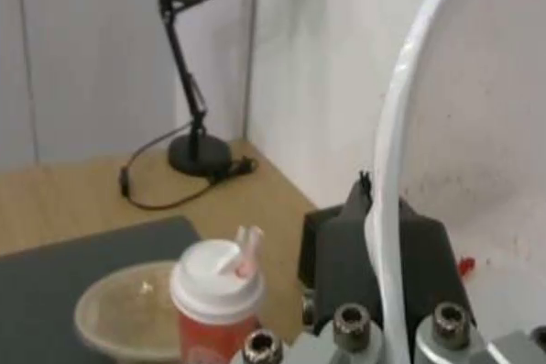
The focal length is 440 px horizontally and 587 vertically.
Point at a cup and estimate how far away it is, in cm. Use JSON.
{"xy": [218, 284], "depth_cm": 41.7}
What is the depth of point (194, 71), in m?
1.340
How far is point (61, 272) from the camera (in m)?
0.689
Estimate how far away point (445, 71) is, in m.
0.167
